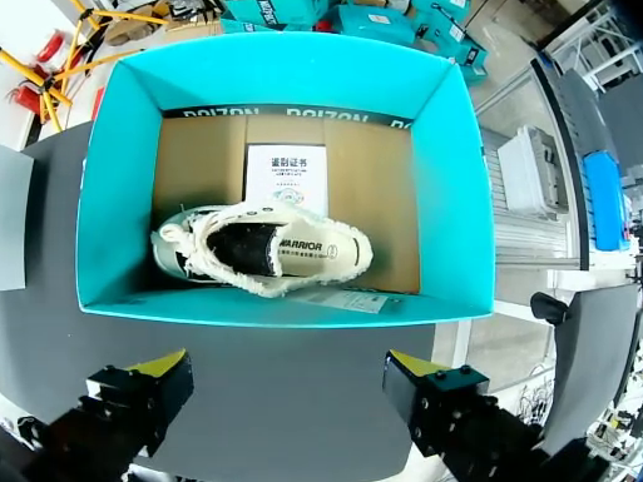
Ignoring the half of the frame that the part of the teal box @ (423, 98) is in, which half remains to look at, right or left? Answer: left
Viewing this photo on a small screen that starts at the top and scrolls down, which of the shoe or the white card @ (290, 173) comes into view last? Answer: the shoe
